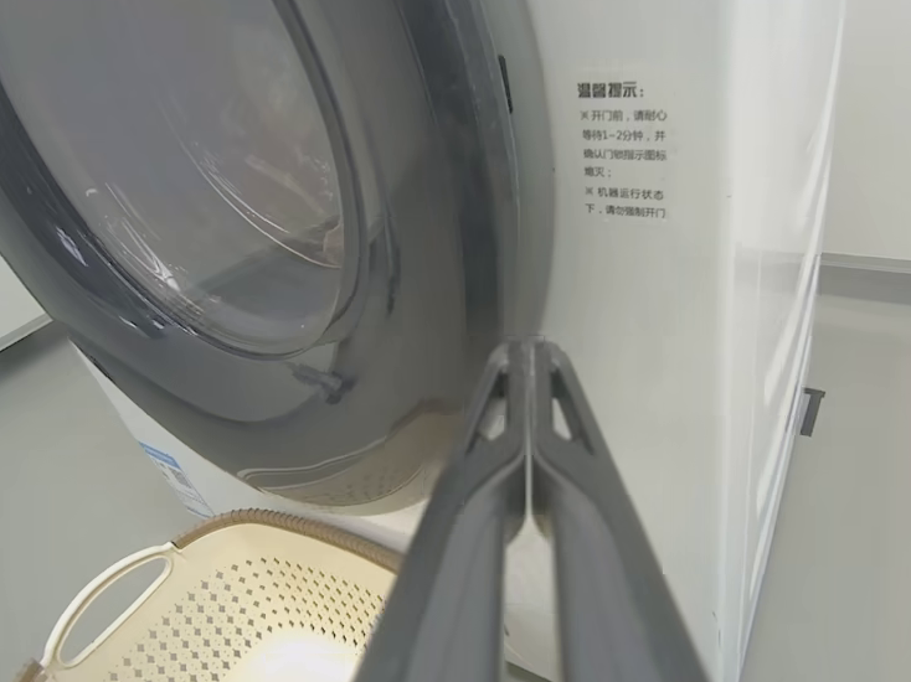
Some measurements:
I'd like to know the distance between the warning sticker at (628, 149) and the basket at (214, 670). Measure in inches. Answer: 20.6 in
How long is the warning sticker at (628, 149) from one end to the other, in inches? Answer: 1.9 in
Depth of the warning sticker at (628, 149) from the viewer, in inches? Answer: 8.2 in
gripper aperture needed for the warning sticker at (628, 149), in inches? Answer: 1.3 in
